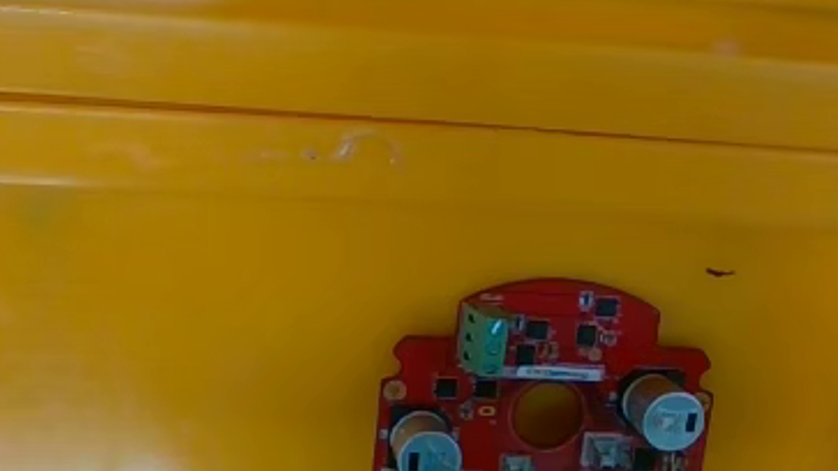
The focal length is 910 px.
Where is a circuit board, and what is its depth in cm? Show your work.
Pixel: (541, 435)
Edges: (379, 422), (703, 452)
Apparent size = sqrt((703 - 379)^2 + (452 - 422)^2) = 325 px
Real size: about 9.1 cm
Distance from the camera = focal length * real size / apparent size = 910 * 9.1 / 325 = 25.5 cm
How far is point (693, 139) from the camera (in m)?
0.16
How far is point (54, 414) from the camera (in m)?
0.25
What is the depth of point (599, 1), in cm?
21.2
